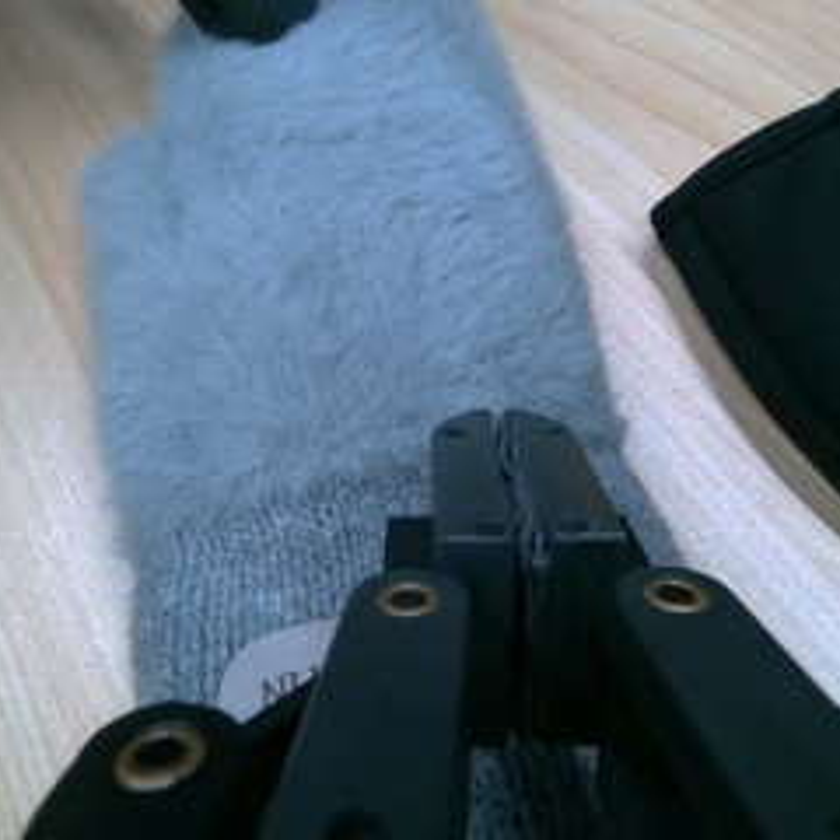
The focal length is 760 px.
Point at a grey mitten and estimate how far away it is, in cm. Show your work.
Location: (337, 285)
Edge pixels: (100, 389), (569, 250)
Apparent span = sqrt((569 - 100)^2 + (389 - 250)^2) = 489 px
Physical span ≈ 9.1 cm
Depth = focal length * physical span / apparent span = 760 * 9.1 / 489 = 14.1 cm
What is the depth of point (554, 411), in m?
0.124
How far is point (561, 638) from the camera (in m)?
0.076
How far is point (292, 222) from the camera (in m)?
0.152
